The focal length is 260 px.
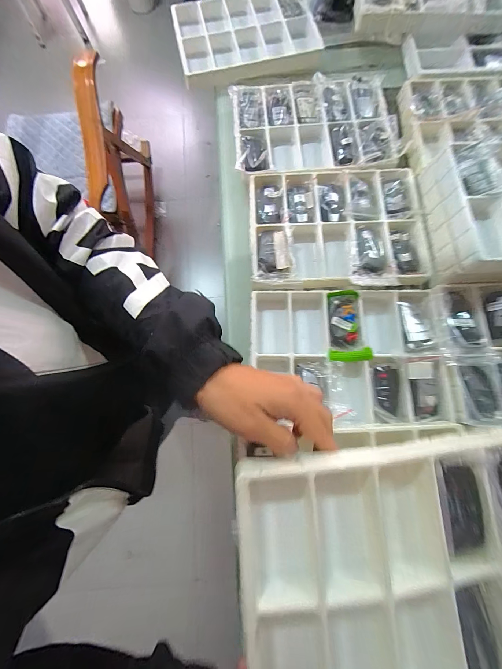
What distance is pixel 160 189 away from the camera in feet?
5.07

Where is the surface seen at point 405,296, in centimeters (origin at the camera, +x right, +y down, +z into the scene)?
(20.8, -5.0, 34.9)

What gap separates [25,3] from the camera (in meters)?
1.54

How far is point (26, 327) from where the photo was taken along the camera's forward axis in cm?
18.8

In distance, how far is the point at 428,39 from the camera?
0.44 m

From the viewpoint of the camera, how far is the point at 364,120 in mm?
405

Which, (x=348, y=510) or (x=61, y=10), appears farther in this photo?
(x=61, y=10)

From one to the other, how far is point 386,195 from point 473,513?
0.39m

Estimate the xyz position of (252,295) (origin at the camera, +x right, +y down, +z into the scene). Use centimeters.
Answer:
(0.2, -5.2, 34.5)

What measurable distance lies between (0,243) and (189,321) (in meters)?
0.13

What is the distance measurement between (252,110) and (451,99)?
31.5 centimetres

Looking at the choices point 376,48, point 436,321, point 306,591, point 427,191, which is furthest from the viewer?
point 376,48

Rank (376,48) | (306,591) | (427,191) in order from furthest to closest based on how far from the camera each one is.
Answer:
1. (376,48)
2. (427,191)
3. (306,591)

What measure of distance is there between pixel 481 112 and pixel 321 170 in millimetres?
267

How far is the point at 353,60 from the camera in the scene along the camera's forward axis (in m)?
0.46

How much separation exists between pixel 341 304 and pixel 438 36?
0.51 meters

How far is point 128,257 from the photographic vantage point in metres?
0.23

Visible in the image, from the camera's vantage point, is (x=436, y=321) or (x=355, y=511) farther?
(x=436, y=321)

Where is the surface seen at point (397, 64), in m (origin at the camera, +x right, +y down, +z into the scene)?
(0.258, -0.474, 0.457)

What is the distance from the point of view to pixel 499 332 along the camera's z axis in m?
0.33

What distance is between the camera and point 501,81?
0.42m

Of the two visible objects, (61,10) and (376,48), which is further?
(61,10)

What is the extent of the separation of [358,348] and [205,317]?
0.21 m
